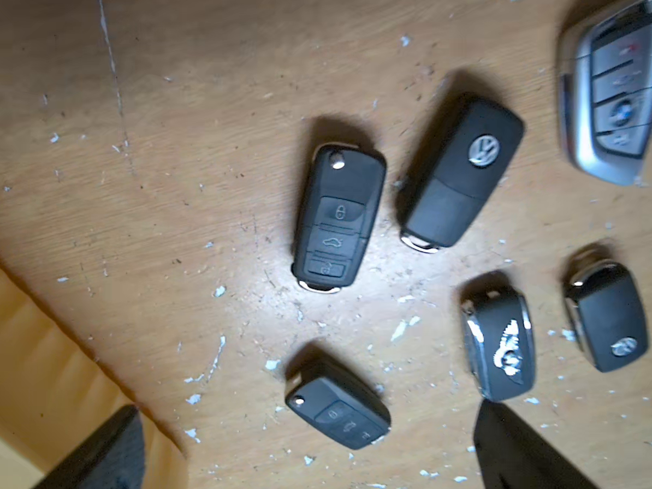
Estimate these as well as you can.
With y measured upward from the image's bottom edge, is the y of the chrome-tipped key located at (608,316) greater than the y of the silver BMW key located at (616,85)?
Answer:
No
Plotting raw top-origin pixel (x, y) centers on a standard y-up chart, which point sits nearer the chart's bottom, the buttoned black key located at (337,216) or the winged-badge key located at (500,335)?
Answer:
The buttoned black key
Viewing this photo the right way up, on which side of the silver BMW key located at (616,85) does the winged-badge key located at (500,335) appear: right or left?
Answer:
Left
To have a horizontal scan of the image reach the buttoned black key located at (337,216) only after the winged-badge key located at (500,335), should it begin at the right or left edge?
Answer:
Right
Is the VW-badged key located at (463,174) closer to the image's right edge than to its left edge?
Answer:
Yes
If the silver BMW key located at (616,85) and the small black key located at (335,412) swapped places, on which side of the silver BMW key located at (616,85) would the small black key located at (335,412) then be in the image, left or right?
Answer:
Right
